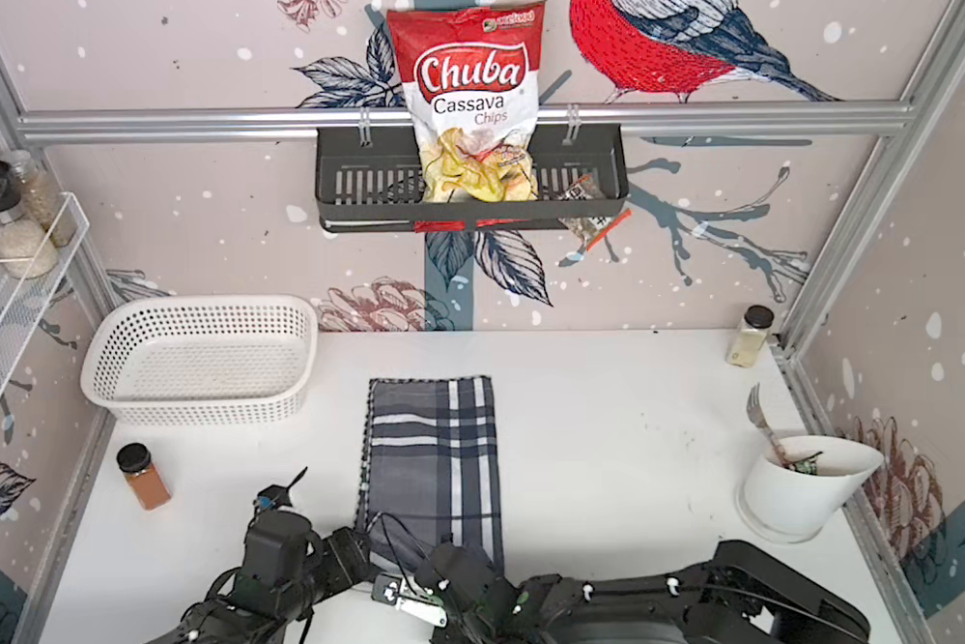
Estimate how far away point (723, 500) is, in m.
1.03
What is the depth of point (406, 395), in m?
1.17
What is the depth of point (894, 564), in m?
1.01
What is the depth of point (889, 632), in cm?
91.2
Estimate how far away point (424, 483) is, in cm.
105.9
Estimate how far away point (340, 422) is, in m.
1.12
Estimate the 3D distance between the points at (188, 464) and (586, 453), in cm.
61.4
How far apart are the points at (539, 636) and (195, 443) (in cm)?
66.7
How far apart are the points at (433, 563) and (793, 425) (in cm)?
71.1
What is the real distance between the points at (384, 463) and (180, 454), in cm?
32.1
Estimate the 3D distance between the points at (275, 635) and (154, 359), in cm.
68.6
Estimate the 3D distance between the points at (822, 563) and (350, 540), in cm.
65.6
